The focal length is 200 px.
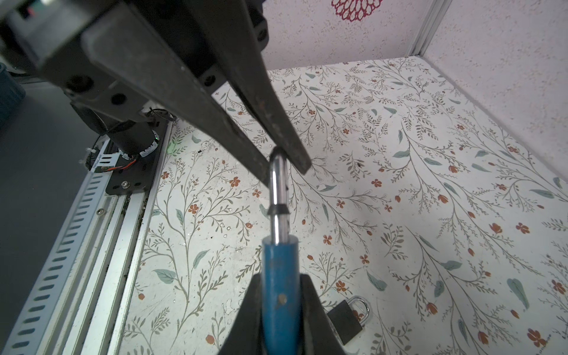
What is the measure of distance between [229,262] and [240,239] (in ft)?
0.107

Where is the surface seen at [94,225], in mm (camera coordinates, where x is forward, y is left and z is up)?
(305, 289, -77)

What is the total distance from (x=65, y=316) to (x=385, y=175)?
489 mm

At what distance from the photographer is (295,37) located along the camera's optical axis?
0.587 metres

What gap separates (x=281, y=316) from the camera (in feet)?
0.210

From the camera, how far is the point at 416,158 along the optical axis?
0.379m

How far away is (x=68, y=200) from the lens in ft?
1.084

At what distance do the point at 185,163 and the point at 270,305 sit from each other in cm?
36.4

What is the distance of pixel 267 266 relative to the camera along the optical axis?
68mm

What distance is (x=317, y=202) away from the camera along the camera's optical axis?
32.8 centimetres

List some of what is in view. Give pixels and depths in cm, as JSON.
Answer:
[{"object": "blue metal padlock", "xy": [279, 255], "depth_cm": 6.8}, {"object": "small black padlock", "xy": [345, 319], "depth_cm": 23.0}]

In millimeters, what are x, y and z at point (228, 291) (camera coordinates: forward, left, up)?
(255, 70, -145)

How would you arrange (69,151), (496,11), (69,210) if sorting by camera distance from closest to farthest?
(69,210) < (69,151) < (496,11)

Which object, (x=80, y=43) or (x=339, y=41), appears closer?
(x=80, y=43)

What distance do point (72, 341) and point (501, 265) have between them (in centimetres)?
54.6

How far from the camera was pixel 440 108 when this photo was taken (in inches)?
18.31

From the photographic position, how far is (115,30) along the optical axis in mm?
59

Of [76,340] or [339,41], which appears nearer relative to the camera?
[76,340]
